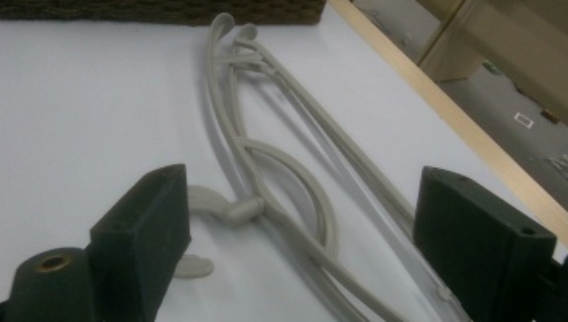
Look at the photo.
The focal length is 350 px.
3D dist point (272, 4) to point (343, 288) = 13.6 inches
farther from lens, point (343, 288) or point (480, 86) = Point (480, 86)
less depth (point (272, 4) vs point (459, 78)) = Point (272, 4)
point (560, 192) depth (from camera) = 64.9 inches
